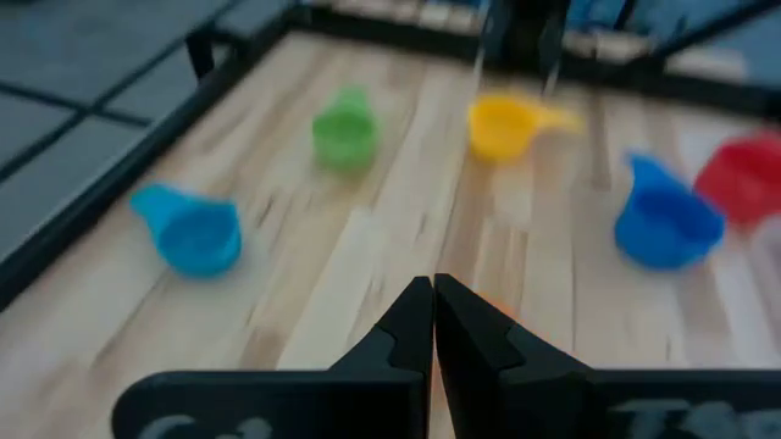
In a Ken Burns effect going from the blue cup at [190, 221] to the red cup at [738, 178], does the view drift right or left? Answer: right
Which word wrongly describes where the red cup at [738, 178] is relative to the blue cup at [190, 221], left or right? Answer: left
